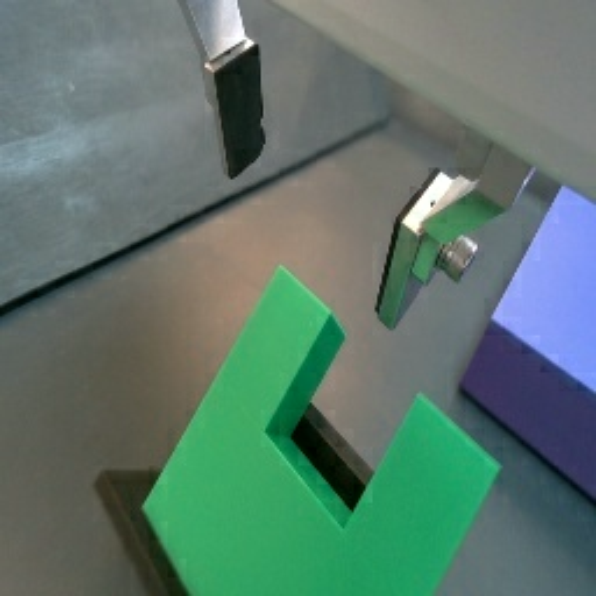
the point at 180,261 distance to camera (millimeters)	301
direct distance the point at 562,469–the point at 524,233 (millimeters)	237
more distant of the point at 110,371 / the point at 355,545	point at 110,371
foreground pick, the point at 545,385 vs the point at 231,478	point at 231,478
the point at 524,233/the point at 562,469 closer to camera	point at 562,469
direct distance the point at 231,478–the point at 545,385 (millimeters)	187
